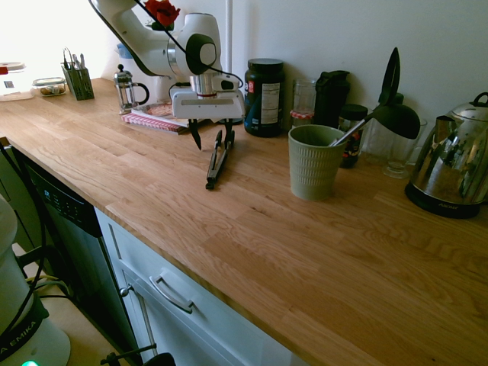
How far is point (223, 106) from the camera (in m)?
0.80
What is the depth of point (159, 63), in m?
0.66
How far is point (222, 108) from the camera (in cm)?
80.3
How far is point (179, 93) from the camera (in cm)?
79.1
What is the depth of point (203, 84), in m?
0.75
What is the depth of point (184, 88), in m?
0.80
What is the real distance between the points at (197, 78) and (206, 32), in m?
0.11
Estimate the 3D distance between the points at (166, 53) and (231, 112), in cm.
22.9
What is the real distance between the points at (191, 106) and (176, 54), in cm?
18.5
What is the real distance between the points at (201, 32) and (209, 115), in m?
0.21
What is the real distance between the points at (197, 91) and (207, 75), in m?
0.05
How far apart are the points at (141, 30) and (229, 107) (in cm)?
27.4
